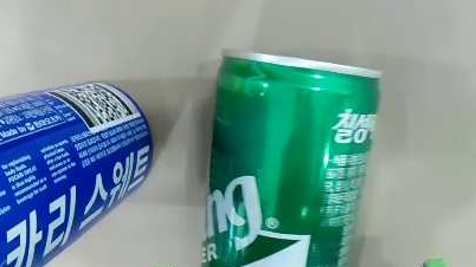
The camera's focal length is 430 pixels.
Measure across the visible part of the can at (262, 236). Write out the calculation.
Physical size ~ 4.5 cm
Edge pixels: (205, 229), (349, 247)
Size in pixels = sqrt((349 - 205)**2 + (247 - 229)**2) = 145 px
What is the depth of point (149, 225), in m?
0.177
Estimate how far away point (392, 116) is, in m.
0.163
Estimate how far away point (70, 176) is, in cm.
10.6
